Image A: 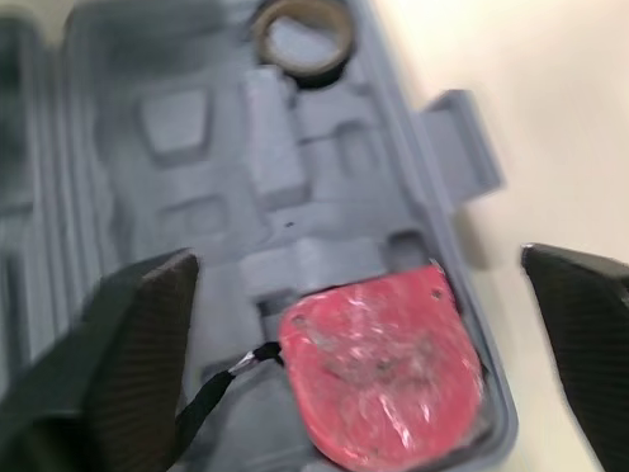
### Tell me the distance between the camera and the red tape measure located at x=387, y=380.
6.0 inches

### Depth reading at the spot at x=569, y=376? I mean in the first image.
3.3 inches

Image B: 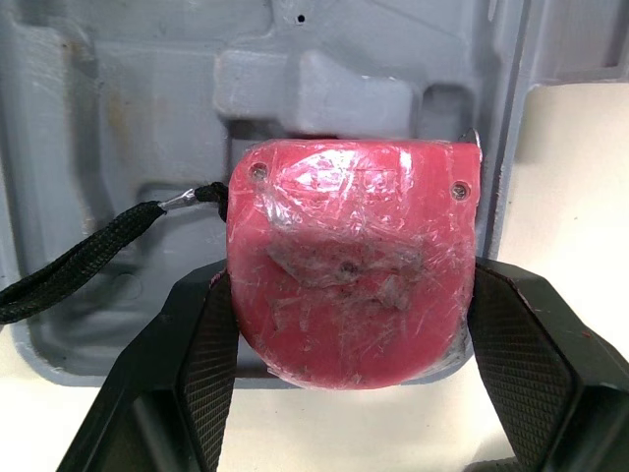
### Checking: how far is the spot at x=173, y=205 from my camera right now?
3.8 inches

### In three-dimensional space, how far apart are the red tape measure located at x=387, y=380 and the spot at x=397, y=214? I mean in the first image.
2.3 inches

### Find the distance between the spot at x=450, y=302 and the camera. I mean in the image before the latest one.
6.4 inches

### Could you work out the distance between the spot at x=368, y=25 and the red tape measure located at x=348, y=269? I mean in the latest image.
2.3 inches

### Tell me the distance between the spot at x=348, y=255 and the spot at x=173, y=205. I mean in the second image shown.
1.8 inches

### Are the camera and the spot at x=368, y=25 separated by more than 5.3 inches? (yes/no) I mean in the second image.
No

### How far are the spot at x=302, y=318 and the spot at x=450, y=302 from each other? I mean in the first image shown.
1.9 inches

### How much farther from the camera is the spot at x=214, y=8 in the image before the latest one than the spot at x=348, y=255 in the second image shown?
4.7 inches

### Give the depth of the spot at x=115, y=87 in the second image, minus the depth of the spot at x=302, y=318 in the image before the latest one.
-2.8 inches

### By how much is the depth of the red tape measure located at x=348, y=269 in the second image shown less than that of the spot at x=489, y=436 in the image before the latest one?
2.7 inches

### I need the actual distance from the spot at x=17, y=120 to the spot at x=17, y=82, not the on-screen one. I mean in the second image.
0.3 inches

